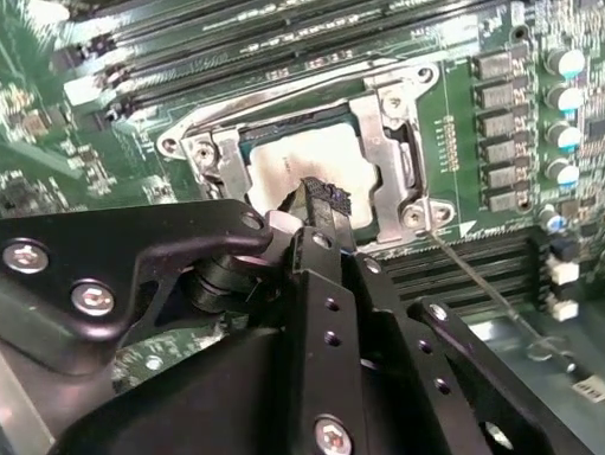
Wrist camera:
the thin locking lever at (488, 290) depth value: 20.7 centimetres
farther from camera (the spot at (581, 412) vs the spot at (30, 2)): the spot at (581, 412)
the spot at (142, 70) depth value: 15.7 centimetres
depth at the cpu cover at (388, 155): 16.7 centimetres
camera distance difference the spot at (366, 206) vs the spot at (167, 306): 7.9 centimetres
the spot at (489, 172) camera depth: 17.5 centimetres
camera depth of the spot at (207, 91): 16.3 centimetres
